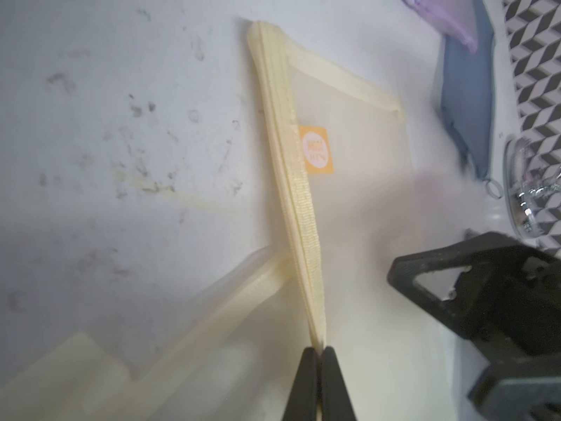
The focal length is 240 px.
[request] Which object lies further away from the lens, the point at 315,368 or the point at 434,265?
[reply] point at 434,265
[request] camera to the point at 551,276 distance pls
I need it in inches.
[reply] 4.6
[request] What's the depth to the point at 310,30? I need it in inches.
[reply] 5.3
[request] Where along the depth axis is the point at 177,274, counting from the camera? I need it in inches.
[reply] 3.3
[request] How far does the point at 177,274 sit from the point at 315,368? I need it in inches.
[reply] 2.2
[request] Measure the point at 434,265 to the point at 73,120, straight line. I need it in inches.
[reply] 6.4
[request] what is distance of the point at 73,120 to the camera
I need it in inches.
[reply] 2.9
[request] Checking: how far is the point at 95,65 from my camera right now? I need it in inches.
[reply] 3.1
